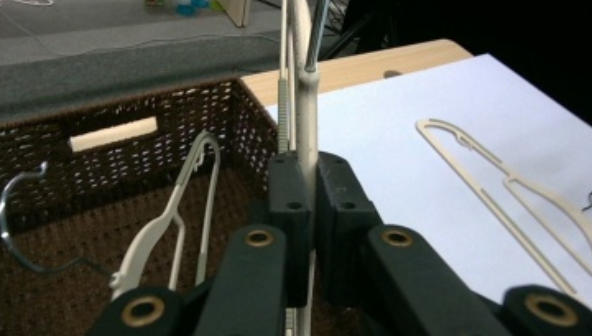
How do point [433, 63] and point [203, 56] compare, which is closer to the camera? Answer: I'd say point [433, 63].
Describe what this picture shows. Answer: A dark gripper holds something pale upright between its jaws, with a brown woven basket holding a cream clothes hanger on the left and another cream hanger on a white surface on the right.
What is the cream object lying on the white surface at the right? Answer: It is a clothes hanger.
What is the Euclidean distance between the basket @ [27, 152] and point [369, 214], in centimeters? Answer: The distance is about 32 centimeters.
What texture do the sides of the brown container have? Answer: They have a woven texture with small gaps.
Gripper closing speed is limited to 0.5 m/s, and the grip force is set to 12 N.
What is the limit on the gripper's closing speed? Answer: 0.5 m/s
